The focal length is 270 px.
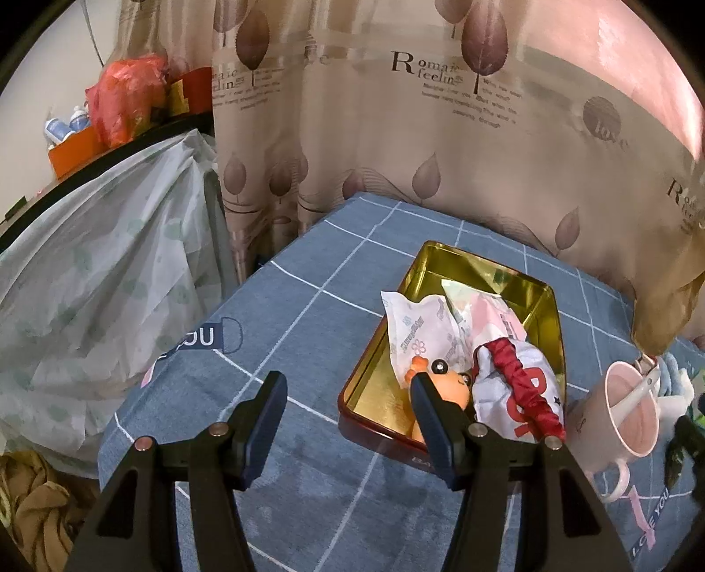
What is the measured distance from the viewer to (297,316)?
28.1 centimetres

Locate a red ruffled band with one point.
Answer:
(520, 387)

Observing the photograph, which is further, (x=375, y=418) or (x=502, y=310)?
(x=502, y=310)

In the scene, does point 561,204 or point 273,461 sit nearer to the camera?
point 273,461

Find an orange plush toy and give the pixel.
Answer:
[445,387]

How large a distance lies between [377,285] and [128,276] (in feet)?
1.83

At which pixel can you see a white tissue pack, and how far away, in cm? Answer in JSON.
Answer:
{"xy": [414, 334], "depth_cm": 22.7}

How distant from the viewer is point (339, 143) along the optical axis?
459 mm

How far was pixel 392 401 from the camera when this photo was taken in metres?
0.22

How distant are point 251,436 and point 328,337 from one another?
7.65 inches

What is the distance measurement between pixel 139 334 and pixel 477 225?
77.9 centimetres

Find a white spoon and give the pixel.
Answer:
[638,391]

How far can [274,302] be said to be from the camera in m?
0.29

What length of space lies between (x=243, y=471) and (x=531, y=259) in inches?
19.45

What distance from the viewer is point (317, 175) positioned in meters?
0.49

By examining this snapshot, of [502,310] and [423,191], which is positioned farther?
[423,191]

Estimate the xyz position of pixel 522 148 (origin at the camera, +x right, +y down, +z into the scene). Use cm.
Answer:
(28.7, -25.5, 32.4)

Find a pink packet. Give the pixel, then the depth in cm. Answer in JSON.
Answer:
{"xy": [493, 312], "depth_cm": 24.0}

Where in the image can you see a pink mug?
(633, 417)

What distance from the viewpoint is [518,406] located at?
0.16 m

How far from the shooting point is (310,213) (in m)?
0.55

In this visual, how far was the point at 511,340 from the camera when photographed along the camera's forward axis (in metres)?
0.21

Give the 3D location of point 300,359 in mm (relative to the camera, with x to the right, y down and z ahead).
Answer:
(-44, 53, 246)
